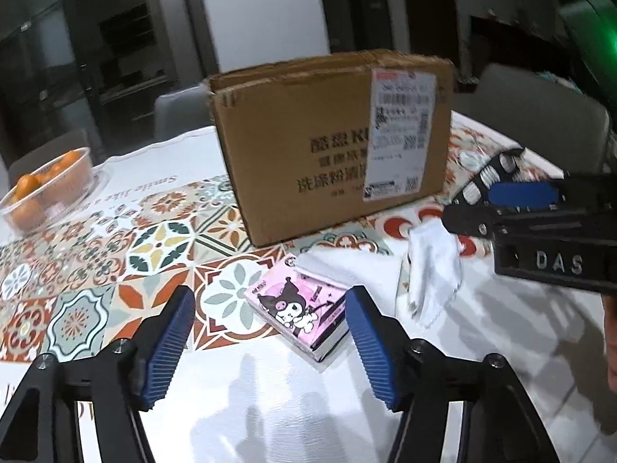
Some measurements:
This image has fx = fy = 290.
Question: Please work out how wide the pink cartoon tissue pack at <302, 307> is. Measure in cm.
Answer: 4.4 centimeters

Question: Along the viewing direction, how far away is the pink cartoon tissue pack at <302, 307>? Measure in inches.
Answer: 7.0 inches

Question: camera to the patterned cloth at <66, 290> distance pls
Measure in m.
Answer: 0.268 meters

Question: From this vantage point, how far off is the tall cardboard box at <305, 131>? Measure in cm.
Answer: 21.4 centimeters

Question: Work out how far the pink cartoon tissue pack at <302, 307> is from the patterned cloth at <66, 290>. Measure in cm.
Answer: 28.1 centimeters

